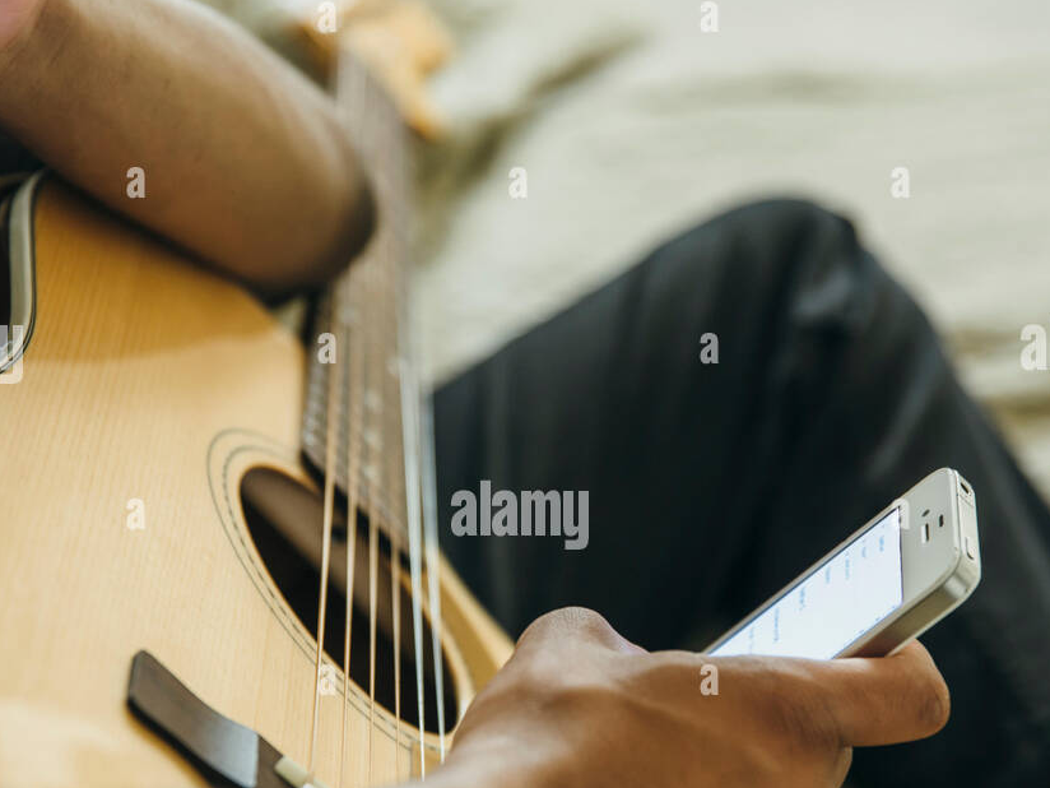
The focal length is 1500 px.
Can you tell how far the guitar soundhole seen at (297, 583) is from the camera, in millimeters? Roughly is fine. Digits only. 491
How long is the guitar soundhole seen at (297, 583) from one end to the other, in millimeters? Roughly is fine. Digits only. 112
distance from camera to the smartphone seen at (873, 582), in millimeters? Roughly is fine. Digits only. 421
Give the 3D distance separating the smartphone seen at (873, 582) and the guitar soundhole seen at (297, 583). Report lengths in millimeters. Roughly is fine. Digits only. 186
